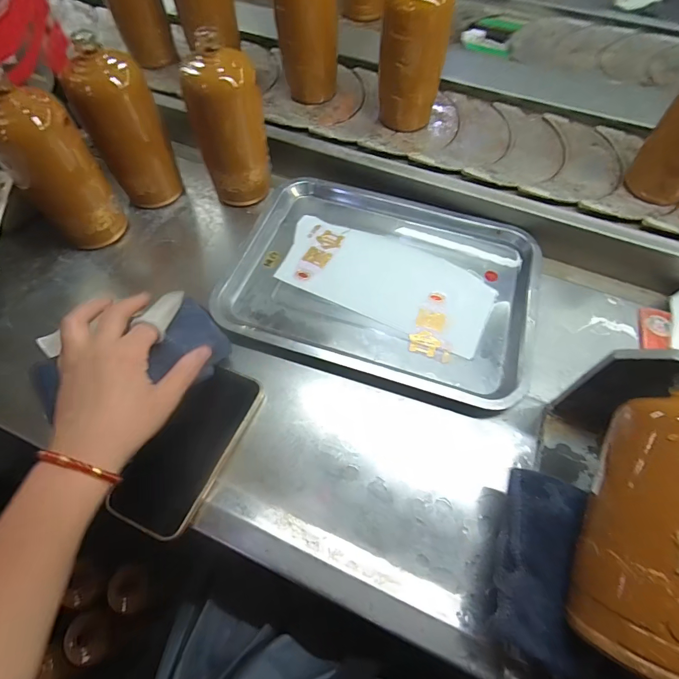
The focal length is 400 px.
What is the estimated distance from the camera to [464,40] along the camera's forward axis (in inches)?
27.81

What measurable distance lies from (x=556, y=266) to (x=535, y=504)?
0.342 m

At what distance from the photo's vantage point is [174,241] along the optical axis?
1.713 feet

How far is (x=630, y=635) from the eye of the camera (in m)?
0.232

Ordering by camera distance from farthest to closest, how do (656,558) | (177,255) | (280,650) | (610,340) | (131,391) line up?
(177,255), (610,340), (280,650), (131,391), (656,558)

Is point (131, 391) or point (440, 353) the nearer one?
point (131, 391)

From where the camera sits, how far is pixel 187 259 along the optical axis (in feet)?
1.658

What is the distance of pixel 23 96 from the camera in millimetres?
390

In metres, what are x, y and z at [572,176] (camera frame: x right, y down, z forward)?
(0.312, -0.219, 0.536)

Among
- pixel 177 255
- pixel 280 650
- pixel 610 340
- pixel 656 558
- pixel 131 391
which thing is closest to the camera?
pixel 656 558

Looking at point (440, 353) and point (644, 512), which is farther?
point (440, 353)

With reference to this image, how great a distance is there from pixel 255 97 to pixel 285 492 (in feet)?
1.403

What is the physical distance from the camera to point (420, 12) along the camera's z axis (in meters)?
0.453

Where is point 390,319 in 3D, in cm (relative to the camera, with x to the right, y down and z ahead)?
(5.8, -2.3, 45.6)

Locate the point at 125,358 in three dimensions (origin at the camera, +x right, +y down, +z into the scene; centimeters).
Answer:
(-17.1, 1.5, 32.0)

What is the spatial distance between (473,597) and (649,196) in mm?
515

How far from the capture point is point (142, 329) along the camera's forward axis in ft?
1.117

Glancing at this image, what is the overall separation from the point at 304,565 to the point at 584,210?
520 millimetres

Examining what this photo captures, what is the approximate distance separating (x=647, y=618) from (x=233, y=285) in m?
0.443

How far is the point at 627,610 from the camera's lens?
0.235 metres

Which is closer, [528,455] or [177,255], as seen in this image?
[528,455]

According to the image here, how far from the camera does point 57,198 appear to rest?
44.5 centimetres

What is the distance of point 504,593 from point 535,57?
0.808 m
